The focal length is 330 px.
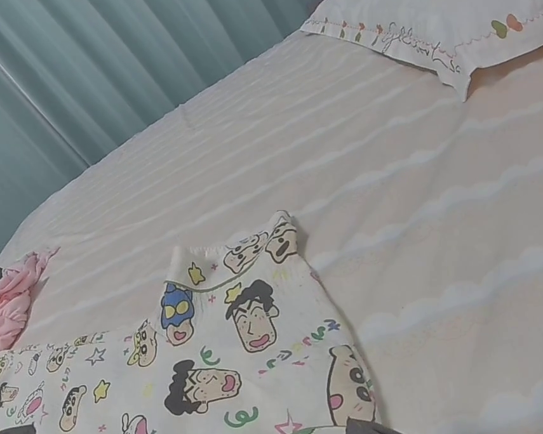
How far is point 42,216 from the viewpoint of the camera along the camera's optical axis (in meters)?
1.125

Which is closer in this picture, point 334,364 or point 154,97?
point 334,364

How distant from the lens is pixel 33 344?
39.1 centimetres

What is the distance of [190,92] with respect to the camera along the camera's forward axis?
1474mm

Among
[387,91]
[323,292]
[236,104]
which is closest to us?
[323,292]

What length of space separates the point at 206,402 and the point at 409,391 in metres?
0.135

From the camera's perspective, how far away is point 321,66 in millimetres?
663

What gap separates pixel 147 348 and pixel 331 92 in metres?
0.466

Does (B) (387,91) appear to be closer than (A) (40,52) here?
Yes

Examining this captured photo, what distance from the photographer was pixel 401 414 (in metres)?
0.162

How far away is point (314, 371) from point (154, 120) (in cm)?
156.0

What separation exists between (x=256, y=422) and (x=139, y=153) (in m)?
0.911

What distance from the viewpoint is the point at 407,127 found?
0.362 metres

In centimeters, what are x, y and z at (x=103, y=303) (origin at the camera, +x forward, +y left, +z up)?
(38.1, 21.6, -11.2)

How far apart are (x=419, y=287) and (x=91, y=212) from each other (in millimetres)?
767

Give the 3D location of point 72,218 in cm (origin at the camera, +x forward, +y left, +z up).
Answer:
(82.4, 55.9, 0.8)

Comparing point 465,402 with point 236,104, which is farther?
point 236,104

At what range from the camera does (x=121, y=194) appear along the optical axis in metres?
0.720

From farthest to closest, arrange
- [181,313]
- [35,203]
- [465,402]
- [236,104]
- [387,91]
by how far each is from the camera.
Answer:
[35,203], [236,104], [387,91], [181,313], [465,402]

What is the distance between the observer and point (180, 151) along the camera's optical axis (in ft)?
2.355

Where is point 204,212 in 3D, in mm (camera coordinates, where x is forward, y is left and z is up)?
(436, 89, 6)

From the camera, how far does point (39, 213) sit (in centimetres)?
119.9

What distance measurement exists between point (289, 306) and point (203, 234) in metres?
0.185
